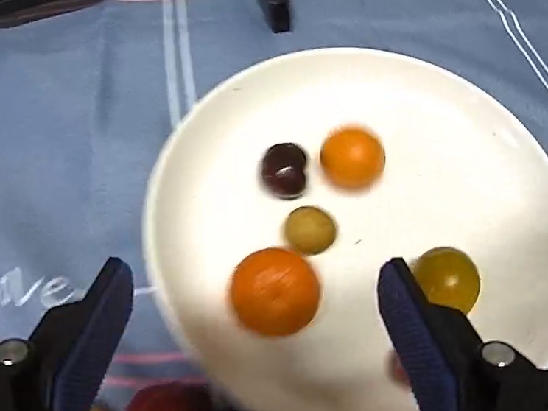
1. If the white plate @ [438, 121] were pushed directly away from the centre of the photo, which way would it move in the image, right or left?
Right
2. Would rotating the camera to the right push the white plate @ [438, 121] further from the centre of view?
No
